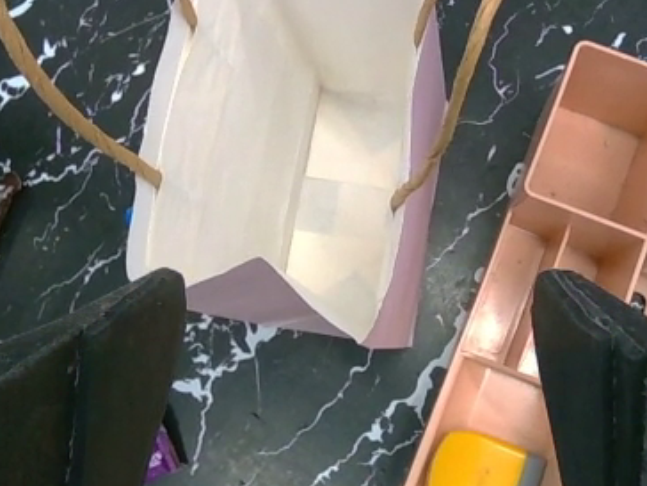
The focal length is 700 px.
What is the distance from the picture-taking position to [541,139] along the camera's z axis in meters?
0.325

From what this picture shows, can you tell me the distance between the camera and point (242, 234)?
12.65 inches

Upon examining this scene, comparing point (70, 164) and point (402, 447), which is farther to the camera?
point (70, 164)

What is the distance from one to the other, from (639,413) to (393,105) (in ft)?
1.133

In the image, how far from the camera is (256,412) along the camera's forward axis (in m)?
0.411

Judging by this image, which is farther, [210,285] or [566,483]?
[210,285]

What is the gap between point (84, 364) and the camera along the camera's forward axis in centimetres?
10.4

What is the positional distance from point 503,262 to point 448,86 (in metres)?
0.114

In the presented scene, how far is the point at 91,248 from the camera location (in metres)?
0.438

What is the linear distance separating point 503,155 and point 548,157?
2.7 centimetres

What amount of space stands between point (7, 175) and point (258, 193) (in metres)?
0.195

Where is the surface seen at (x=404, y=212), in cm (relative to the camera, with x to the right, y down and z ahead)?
(2.6, -1.0, 22.2)

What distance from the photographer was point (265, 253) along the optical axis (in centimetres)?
36.5

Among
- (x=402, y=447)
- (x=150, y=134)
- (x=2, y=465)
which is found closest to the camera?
(x=2, y=465)

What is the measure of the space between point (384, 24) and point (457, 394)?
0.630 ft

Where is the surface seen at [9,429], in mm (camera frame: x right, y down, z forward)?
(-35, 21, 84)

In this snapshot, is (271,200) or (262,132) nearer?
(262,132)

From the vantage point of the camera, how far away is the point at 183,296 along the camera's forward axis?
156 millimetres

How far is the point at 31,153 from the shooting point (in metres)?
0.452

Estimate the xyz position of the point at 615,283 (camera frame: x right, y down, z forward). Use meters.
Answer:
(0.145, 0.021, 0.336)

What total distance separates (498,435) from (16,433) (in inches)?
12.57

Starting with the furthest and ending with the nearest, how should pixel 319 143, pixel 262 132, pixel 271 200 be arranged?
pixel 319 143 → pixel 271 200 → pixel 262 132

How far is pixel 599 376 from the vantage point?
4.16 inches
